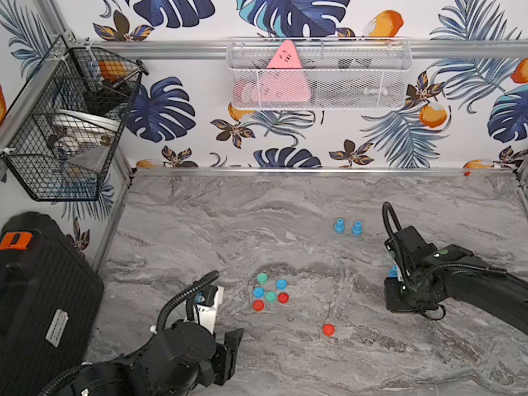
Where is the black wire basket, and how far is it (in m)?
(60, 141), 0.847 m
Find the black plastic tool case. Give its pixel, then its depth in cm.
(34, 320), 72.6 cm
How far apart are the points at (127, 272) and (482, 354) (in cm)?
84.2
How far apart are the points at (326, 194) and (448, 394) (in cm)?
59.4
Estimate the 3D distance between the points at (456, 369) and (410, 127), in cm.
63.5
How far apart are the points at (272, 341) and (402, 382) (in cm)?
28.7
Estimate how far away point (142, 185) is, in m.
1.218
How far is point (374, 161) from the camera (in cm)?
126.4
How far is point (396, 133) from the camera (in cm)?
117.9
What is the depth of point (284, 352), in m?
0.901
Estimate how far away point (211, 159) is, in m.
1.262
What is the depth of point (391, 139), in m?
1.197
